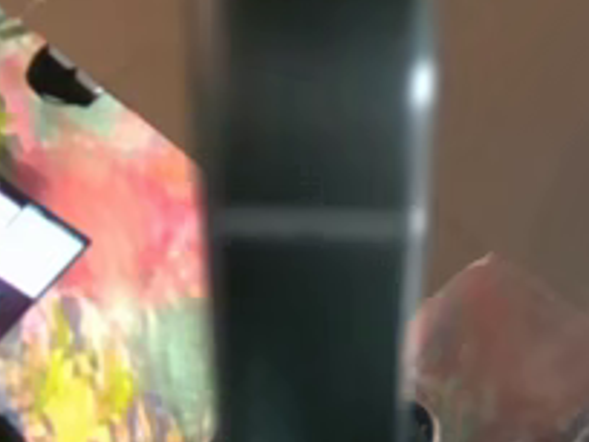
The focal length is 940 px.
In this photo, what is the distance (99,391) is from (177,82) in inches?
82.78

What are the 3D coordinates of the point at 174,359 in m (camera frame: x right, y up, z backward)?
(-0.353, -0.404, -2.851)

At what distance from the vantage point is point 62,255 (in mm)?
2614

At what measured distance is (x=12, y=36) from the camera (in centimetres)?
241.0

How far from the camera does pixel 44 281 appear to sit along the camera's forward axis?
2.637 metres

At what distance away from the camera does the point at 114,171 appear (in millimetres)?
2585

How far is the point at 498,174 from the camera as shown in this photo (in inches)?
39.73

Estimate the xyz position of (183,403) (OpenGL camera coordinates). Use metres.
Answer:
(-0.335, -0.544, -2.924)

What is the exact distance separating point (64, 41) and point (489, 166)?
466mm

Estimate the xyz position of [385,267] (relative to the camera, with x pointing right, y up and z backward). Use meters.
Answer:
(0.005, -0.002, -0.053)

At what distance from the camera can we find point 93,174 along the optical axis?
2591 millimetres

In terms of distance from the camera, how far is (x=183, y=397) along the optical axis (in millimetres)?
2912

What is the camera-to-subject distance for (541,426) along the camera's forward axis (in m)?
2.867

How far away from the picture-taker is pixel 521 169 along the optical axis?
39.50 inches
